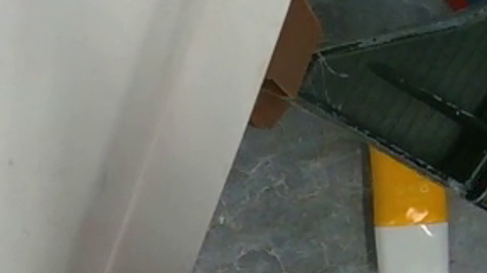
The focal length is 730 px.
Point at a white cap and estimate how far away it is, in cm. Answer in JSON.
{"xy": [413, 253], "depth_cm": 36.2}
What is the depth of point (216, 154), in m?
0.135
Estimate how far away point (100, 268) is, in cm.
14.7
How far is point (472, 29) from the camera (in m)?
0.249
